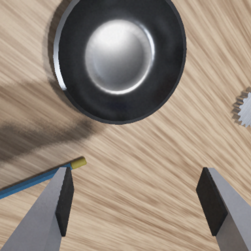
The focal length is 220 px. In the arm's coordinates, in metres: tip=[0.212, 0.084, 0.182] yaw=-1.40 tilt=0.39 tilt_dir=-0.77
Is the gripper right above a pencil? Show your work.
Pencil: pixel (14, 189)
Where the gripper would land: (92, 114)
Gap right in the picture ≈ -0.071 m
Gap up in the picture ≈ -0.057 m
Picture right, in the arm's axes = (cos(yaw), sin(yaw)) = (cos(-1.40), sin(-1.40)) = (0.170, -0.985)
Picture up, in the arm's axes = (-sin(yaw), cos(yaw)) = (0.985, 0.170)
Move = gap right × picture right + gap up × picture up = -0.071 × (0.170, -0.985) + (-0.057) × (0.985, 0.170) = (-0.068, 0.060) m
Goal = tip + move = (0.212, 0.084) + (-0.068, 0.060) = (0.144, 0.144) m
Distance to move = √((-0.068)² + 0.060²) = 0.091 m
Lined up (within 0.02 m)? 0.091 ≥ 0.02, so no
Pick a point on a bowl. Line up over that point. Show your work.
Bowl: pixel (119, 57)
Where the gripper would land: (92, 114)
Gap right in the picture ≈ 0.023 m
Gap up in the picture ≈ 0.048 m
Picture right, in the arm's axes = (cos(yaw), sin(yaw)) = (cos(-1.40), sin(-1.40)) = (0.170, -0.985)
Picture up, in the arm's axes = (-sin(yaw), cos(yaw)) = (0.985, 0.170)
Move = gap right × picture right + gap up × picture up = 0.023 × (0.170, -0.985) + 0.048 × (0.985, 0.170) = (0.051, -0.014) m
Goal = tip + move = (0.212, 0.084) + (0.051, -0.014) = (0.263, 0.070) m
Distance to move = √(0.051² + (-0.014)²) = 0.053 m
Lined up already (within 0.02 m)? 0.053 ≥ 0.02, so no
